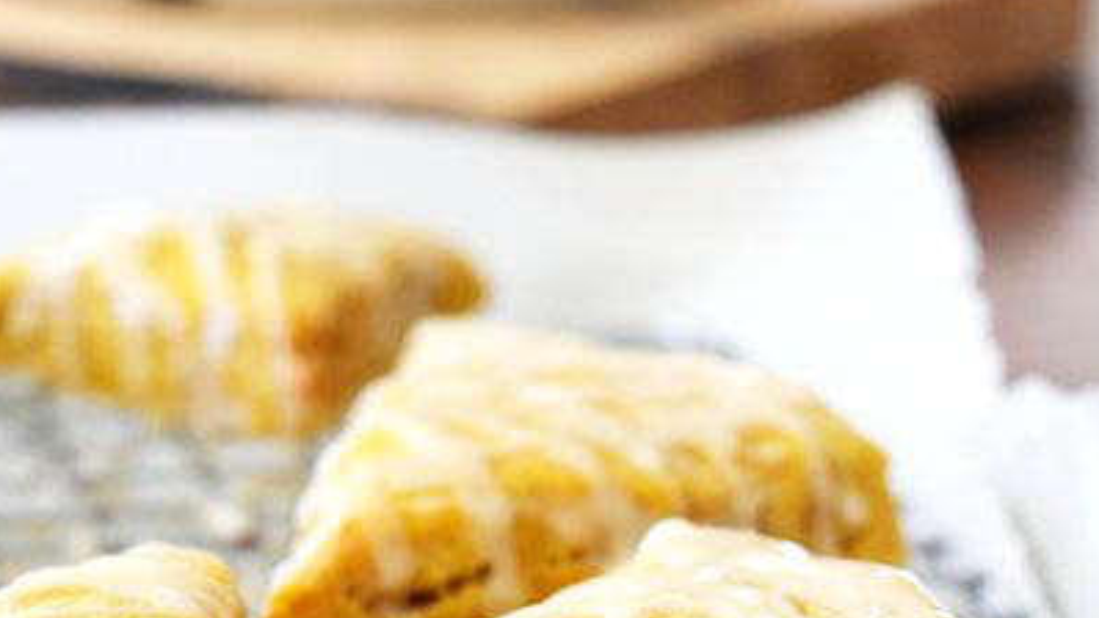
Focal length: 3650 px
How far off is the golden orange scone near (539, 492) from whoever took this picture in millimeters? Digits only.
490
